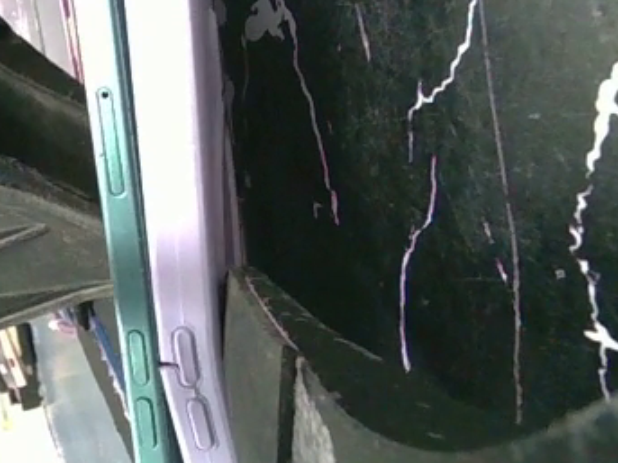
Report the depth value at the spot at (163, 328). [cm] 14.2
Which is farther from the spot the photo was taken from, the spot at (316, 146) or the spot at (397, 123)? spot at (316, 146)
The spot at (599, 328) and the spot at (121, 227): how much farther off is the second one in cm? 2.8
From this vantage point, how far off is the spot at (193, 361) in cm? 14.3
